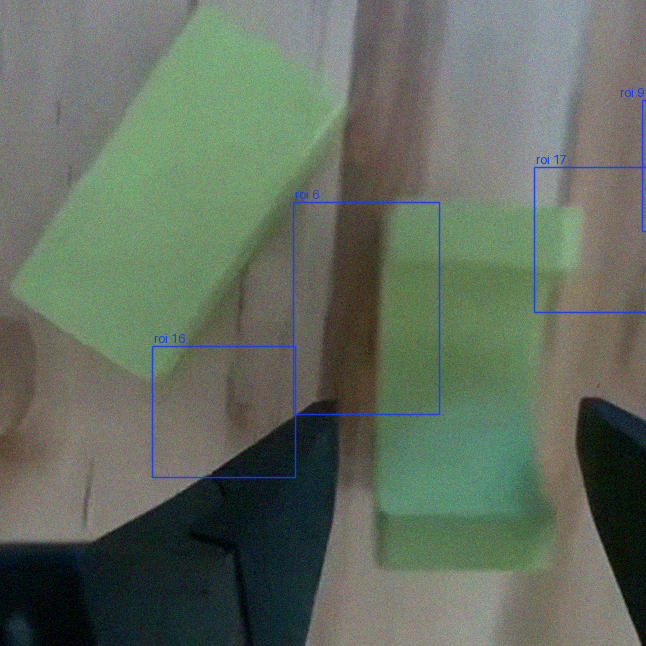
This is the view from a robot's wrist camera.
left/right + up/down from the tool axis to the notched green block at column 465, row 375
Left 0.1 cm and up 1.0 cm
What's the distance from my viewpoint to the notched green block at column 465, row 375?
10.6 cm
